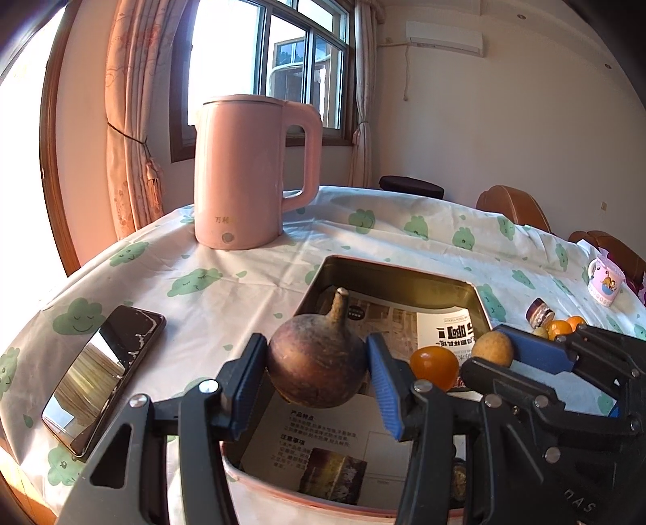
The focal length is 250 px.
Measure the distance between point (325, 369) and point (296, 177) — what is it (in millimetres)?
1653

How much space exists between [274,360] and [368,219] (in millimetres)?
337

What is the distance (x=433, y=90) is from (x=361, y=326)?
104.38 inches

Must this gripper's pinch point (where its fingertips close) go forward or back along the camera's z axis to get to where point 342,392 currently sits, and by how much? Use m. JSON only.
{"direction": "back", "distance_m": 0.034}

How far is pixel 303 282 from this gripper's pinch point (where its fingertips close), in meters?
0.14

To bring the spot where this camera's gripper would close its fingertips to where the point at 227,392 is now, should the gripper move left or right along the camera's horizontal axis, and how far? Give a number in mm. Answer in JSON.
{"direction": "left", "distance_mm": 30}

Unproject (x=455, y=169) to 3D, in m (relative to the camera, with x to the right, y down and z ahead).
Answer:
(1.385, -1.069, 2.008)

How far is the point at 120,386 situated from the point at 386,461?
193 mm

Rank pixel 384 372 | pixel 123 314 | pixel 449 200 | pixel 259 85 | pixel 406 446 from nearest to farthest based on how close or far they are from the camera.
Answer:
pixel 384 372 < pixel 406 446 < pixel 123 314 < pixel 259 85 < pixel 449 200

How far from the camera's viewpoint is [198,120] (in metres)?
0.26

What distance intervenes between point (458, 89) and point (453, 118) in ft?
1.13

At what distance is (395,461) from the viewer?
0.11m

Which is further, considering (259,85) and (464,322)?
(259,85)

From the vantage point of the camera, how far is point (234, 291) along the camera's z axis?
25.2 centimetres

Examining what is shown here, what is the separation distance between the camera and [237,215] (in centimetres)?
31.3

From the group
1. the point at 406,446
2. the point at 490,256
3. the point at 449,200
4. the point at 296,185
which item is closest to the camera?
the point at 406,446

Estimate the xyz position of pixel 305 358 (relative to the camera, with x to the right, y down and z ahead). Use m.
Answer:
(-0.004, 0.034, 0.098)

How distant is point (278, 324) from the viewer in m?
0.21

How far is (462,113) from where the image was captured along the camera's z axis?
169.3 centimetres

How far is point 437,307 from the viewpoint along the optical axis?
0.23m

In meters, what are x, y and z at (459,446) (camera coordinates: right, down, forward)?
(0.095, 0.112, 0.114)

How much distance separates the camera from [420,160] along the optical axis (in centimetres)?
215.6

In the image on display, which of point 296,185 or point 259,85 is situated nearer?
point 259,85

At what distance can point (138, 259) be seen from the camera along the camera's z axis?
0.26 m

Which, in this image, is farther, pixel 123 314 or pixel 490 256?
pixel 490 256

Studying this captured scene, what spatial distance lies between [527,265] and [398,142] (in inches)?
91.19

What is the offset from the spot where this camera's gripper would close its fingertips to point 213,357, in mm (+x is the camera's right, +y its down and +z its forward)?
(-81, 30, 46)
